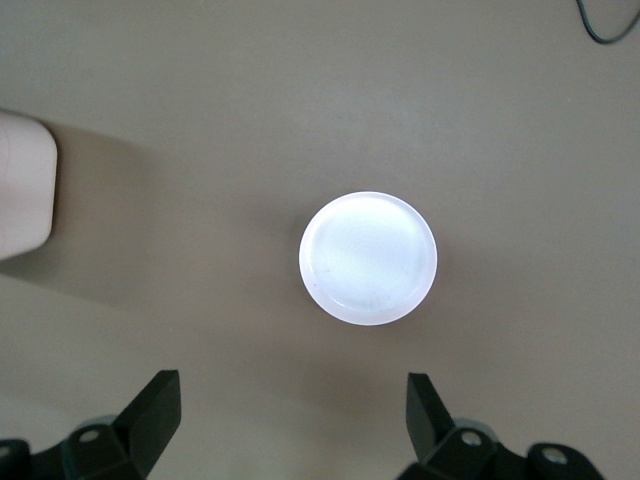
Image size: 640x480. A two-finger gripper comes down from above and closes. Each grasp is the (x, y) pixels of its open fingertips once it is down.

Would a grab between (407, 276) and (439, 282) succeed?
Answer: Yes

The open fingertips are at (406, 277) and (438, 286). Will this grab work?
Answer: Yes

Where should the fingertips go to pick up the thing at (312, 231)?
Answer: [[401, 274], [445, 283]]

